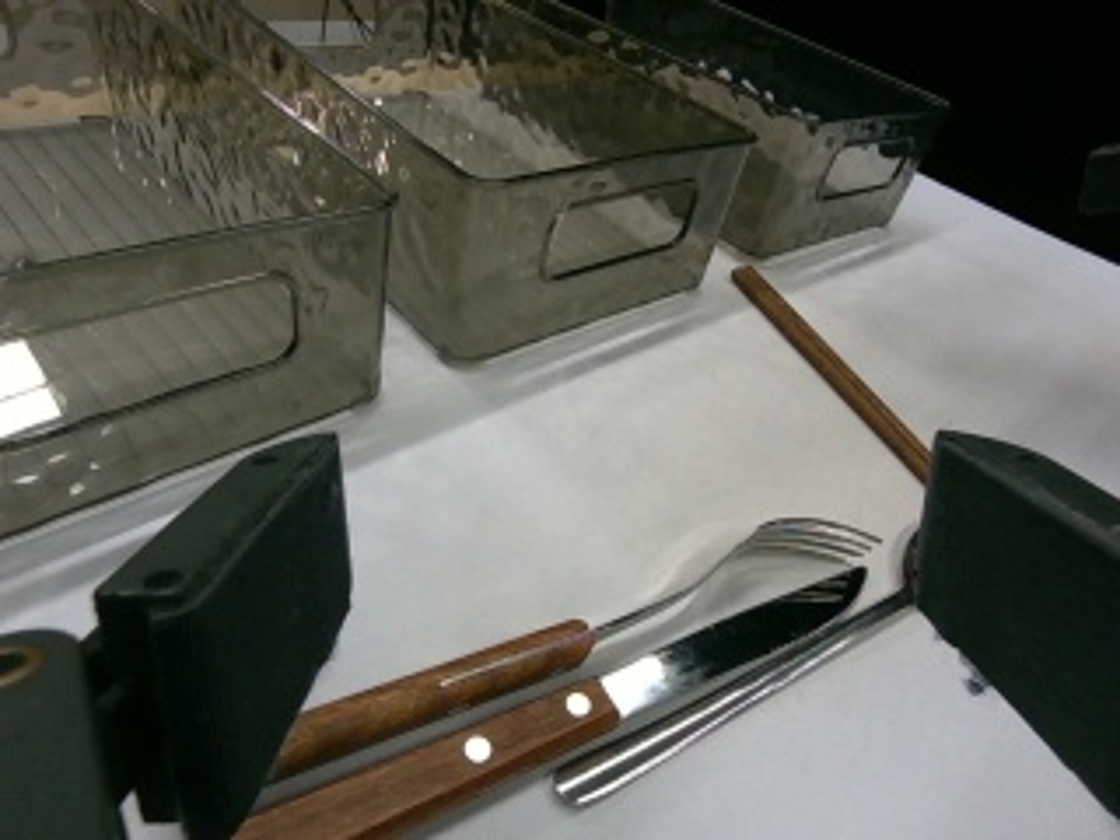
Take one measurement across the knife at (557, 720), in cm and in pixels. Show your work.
True size ≈ 1.4 cm
Opposite edges: (547, 694), (570, 749)
Apparent size = sqrt((570 - 547)^2 + (749 - 694)^2) = 60 px
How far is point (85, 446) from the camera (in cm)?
19.6
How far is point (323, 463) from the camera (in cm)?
9.3
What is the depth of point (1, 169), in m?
0.330
